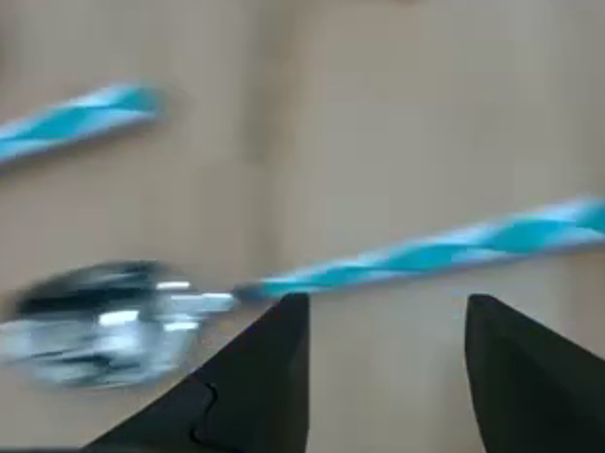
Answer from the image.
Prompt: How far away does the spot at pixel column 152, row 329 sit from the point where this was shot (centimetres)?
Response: roughly 20.6 centimetres

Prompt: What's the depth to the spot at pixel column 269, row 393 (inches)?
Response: roughly 2.8 inches

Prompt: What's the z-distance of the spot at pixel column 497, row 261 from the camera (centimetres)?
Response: roughly 21.6 centimetres

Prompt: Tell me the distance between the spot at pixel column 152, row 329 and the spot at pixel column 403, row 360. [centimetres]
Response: roughly 8.3 centimetres

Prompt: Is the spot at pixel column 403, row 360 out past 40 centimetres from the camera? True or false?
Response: false

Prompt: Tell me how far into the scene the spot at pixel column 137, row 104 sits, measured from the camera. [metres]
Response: roughly 0.227 metres

